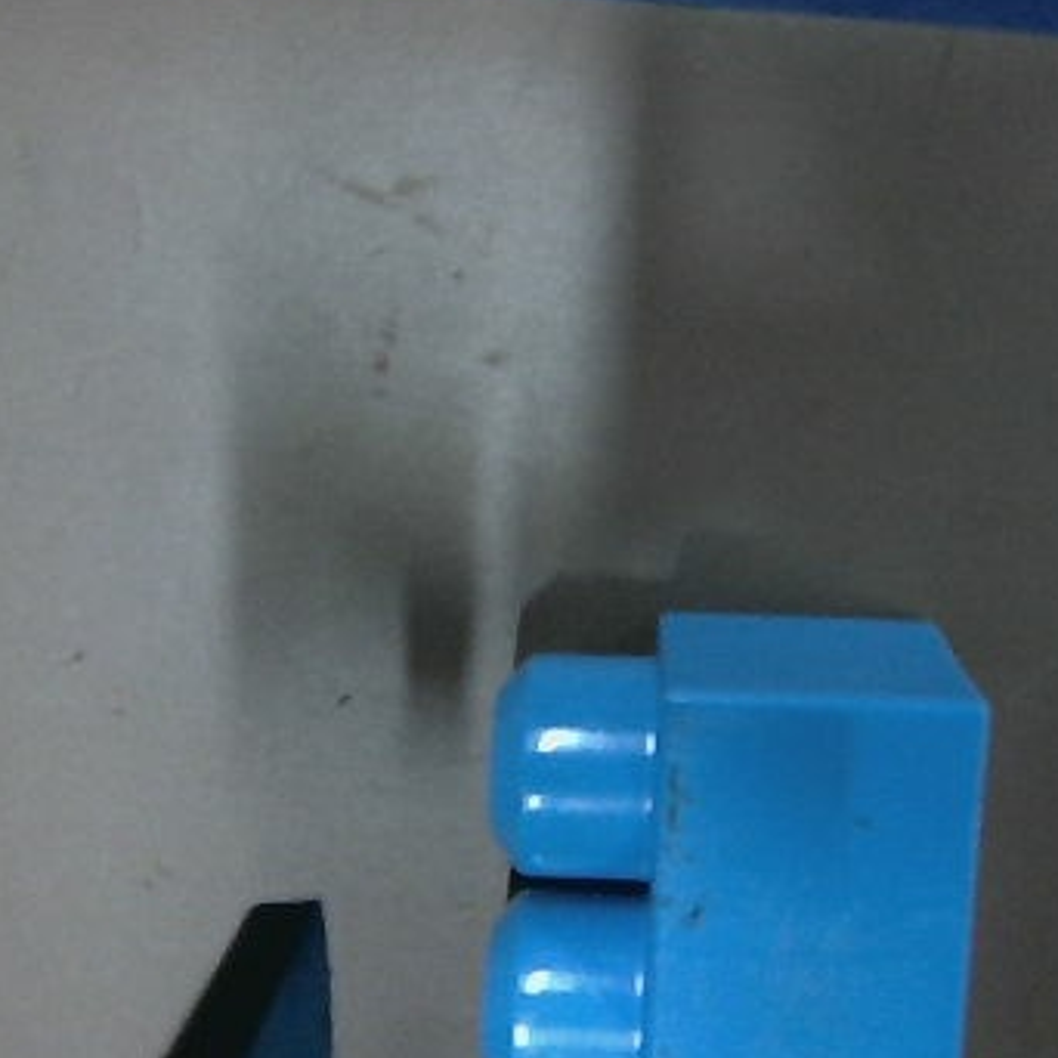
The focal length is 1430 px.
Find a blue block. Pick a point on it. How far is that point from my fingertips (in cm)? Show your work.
Where the fingertips would meet: pixel (775, 922), depth ≈ 16.0 cm
Blue block: pixel (740, 805), depth ≈ 16.5 cm
Ahead = object depth - fingertip depth = 16.5 - 16.0 = 0.5 cm
Right of the fingertips ≈ -0.4 cm
Down from the fingertips ≈ -1.2 cm
Total distance = sqrt(ahead^2 + right^2 + down^2) = sqrt(0.5^2 + (-0.4)^2 + (-1.2)^2) = 1.4 cm
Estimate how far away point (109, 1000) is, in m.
0.200
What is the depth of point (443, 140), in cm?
18.1
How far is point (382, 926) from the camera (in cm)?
19.9
